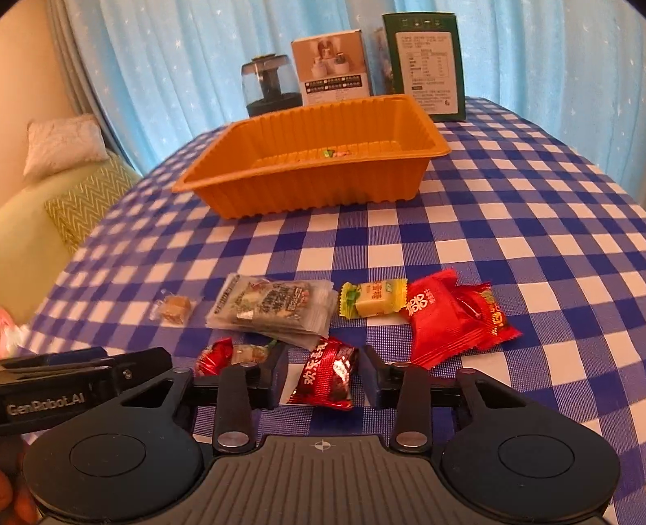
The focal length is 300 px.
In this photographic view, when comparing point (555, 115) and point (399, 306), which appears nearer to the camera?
point (399, 306)

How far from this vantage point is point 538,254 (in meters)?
0.205

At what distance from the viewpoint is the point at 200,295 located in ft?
0.808

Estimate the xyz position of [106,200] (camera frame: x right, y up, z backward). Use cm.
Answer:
(-88.8, 26.9, -100.1)

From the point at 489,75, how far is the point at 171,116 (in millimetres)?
1160

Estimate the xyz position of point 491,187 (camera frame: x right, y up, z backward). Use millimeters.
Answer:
(183, 83, -290)

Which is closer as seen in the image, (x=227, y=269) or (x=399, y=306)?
(x=399, y=306)

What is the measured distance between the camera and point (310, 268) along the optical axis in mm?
244

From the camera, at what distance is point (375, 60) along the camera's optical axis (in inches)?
20.42

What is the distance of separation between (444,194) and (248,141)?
297 millimetres

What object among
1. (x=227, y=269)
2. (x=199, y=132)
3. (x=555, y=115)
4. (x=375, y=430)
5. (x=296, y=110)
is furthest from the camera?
(x=199, y=132)

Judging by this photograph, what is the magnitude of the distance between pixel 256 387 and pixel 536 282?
0.206 m

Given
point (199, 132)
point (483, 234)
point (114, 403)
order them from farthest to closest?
1. point (199, 132)
2. point (483, 234)
3. point (114, 403)

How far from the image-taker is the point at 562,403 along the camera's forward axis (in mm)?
117

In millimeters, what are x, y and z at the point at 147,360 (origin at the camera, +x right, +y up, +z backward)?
(-95, -51, -138)

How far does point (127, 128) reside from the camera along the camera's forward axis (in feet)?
3.734

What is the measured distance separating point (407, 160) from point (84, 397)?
0.280 metres

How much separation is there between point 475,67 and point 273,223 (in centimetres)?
70.4

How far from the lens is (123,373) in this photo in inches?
4.58

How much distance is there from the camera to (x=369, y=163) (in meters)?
0.256

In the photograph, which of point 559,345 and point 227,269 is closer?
point 559,345

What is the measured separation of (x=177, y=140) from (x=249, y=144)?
948mm

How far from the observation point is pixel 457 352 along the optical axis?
15.2 centimetres
